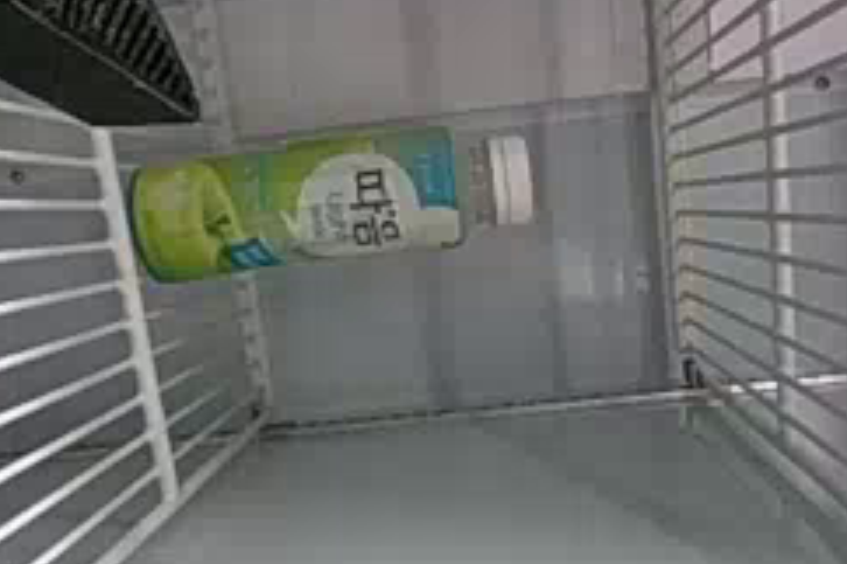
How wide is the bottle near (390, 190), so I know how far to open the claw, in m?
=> Width-wise, the bottle near (390, 190) comes in at 0.051 meters.
